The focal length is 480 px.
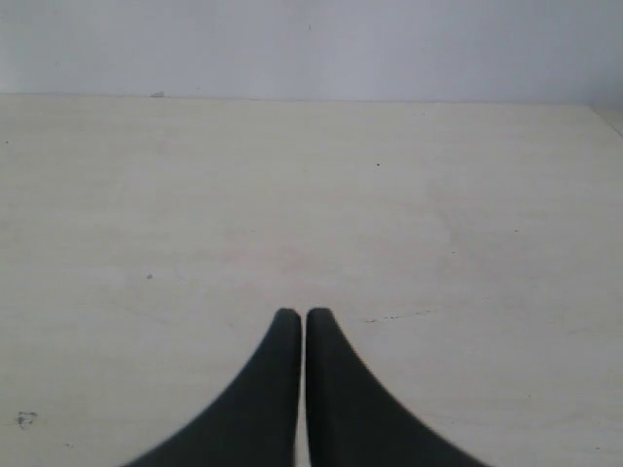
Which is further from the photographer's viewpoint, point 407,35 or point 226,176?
point 407,35

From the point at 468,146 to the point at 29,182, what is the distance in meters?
0.48

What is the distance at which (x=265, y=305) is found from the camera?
0.35 m

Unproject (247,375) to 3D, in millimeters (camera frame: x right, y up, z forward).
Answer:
(-11, -28, 84)

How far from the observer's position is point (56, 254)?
40.3cm

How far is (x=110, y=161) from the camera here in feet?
1.74

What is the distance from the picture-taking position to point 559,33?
1.988 ft

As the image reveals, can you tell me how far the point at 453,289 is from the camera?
1.211 feet

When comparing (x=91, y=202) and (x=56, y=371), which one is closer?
(x=56, y=371)

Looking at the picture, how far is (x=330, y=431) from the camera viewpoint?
6.8 cm

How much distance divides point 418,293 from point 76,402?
0.24 meters

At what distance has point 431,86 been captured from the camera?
65.5 cm

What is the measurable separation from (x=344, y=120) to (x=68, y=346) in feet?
1.38

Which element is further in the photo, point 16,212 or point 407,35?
point 407,35

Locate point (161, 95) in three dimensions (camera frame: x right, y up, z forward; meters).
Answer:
(-0.208, 0.164, 0.674)

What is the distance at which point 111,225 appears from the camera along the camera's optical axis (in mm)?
436
